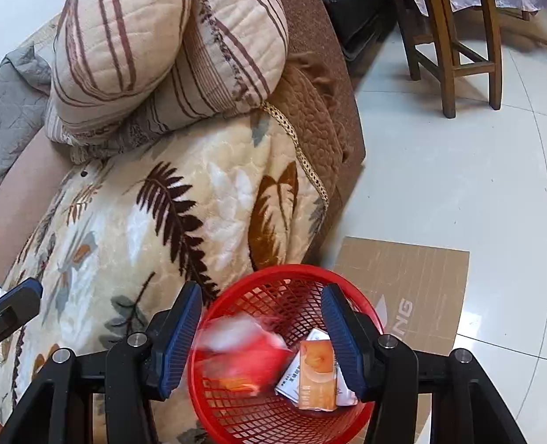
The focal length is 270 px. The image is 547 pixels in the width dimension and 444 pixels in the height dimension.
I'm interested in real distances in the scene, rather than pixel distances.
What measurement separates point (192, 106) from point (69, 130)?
0.666 feet

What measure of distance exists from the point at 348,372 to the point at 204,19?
0.339 meters

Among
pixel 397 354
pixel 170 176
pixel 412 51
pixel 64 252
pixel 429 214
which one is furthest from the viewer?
pixel 412 51

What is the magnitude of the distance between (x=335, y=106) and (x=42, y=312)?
57.2cm

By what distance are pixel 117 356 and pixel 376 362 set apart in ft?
0.261

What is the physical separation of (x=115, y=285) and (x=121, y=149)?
0.350 m

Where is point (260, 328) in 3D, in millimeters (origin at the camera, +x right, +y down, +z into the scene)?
(-16, 141, 337)

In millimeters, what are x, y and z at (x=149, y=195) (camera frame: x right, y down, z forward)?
(-143, -30, 289)

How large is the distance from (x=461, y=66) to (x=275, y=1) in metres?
0.686

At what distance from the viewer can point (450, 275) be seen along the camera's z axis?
0.354m

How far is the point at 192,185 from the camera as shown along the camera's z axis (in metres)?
0.280

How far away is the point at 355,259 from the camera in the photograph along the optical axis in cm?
45.0

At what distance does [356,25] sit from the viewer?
83.0 centimetres

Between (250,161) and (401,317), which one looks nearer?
(250,161)

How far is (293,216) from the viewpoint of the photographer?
36.7 centimetres

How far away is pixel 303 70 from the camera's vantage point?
1.140ft

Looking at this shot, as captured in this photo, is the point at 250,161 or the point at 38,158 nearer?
the point at 250,161

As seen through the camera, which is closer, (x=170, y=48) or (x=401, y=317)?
(x=170, y=48)

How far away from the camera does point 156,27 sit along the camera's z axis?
192 millimetres

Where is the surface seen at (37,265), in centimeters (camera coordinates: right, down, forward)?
(-49.2, 9.5, 40.1)

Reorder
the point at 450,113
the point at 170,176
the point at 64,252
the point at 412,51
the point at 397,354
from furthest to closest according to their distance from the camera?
1. the point at 412,51
2. the point at 450,113
3. the point at 64,252
4. the point at 170,176
5. the point at 397,354

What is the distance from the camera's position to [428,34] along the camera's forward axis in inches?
33.62

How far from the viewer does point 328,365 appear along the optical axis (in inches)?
12.58
